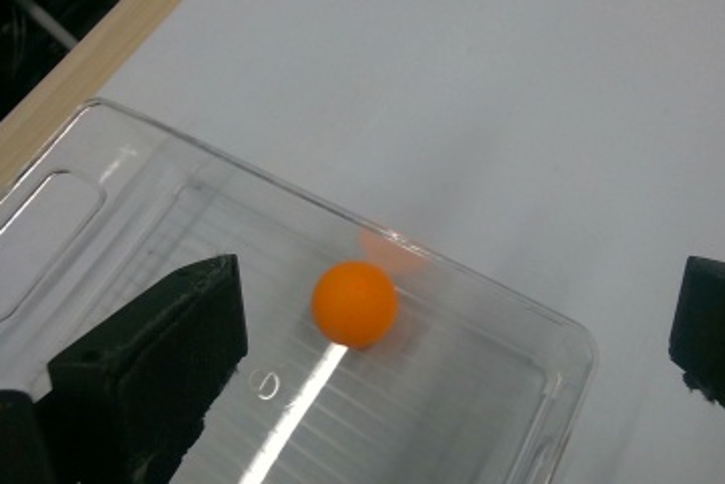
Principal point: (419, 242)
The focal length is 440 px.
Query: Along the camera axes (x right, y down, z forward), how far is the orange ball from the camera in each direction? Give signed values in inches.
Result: -1.1, 1.0, 7.7
